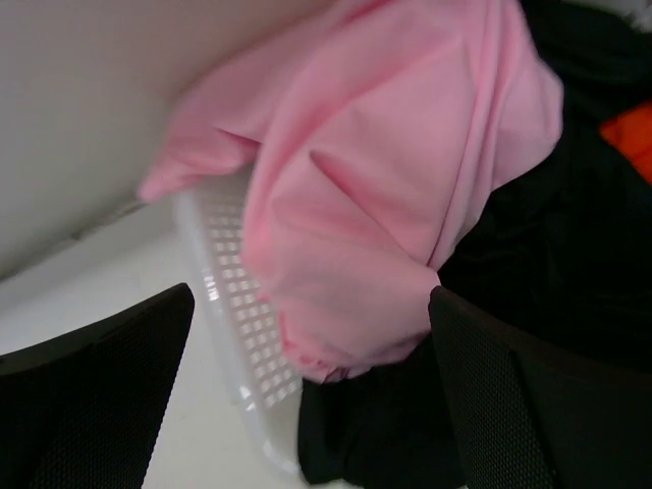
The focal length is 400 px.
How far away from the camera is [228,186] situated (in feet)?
0.971

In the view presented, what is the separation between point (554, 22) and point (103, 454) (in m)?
0.283

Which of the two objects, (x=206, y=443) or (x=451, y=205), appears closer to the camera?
(x=451, y=205)

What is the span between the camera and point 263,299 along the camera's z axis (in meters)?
0.286

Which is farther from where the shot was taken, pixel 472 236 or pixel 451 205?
pixel 472 236

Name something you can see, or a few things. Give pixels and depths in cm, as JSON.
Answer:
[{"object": "basket", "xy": [239, 306], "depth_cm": 27.0}, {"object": "pink t-shirt", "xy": [377, 173], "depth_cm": 21.4}]

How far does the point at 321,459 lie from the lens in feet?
0.796

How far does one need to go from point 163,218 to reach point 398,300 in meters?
0.272

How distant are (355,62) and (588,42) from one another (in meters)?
0.130

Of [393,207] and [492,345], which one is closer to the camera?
[492,345]

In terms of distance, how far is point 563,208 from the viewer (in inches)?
9.23

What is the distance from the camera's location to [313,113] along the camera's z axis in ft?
0.745

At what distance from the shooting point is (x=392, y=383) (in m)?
0.242

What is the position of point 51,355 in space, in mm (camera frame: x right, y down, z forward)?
(-57, 22, 82)

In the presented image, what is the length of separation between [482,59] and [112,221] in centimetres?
36.1

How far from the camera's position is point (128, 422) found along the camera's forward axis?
103mm

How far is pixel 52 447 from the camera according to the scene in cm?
7.4

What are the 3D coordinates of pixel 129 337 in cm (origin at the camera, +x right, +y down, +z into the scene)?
(-5.1, 2.3, 10.3)
